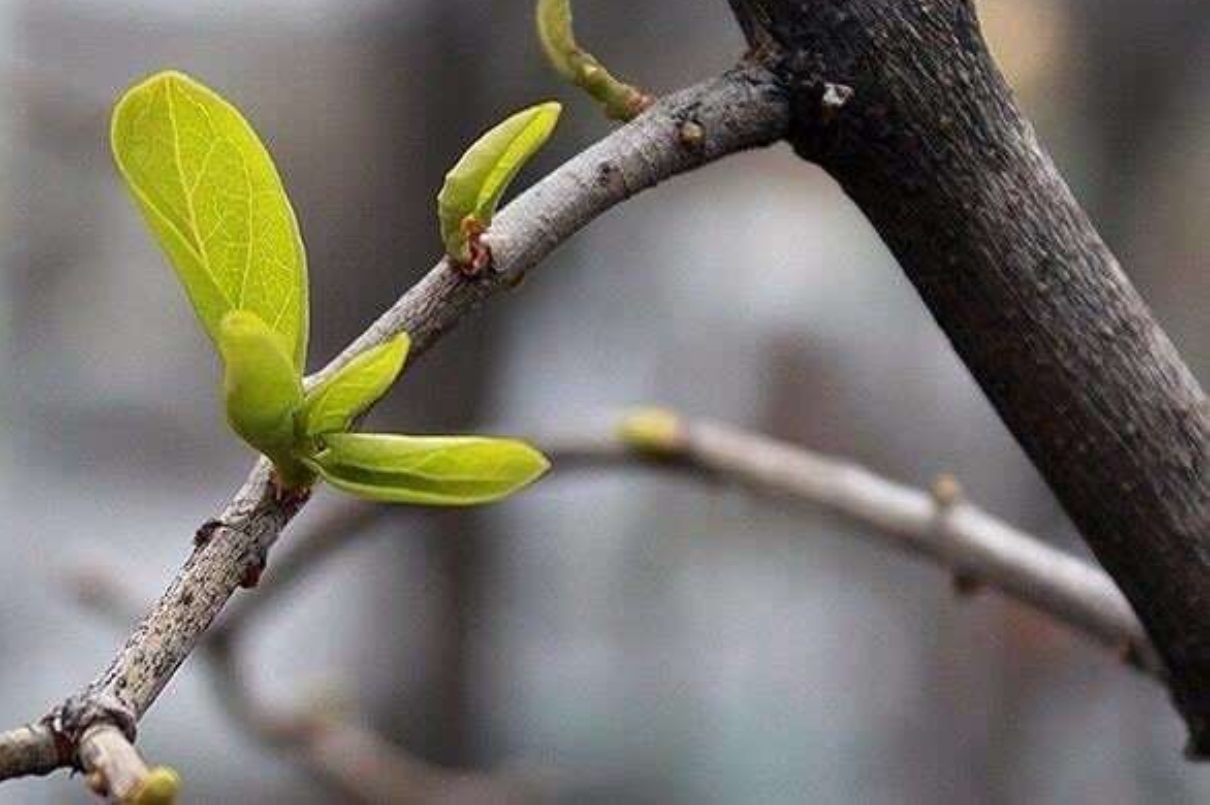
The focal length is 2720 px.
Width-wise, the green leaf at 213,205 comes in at 0.4 in.
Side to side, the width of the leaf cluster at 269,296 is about 1.4 in.
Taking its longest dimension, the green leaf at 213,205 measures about 1.1 in.
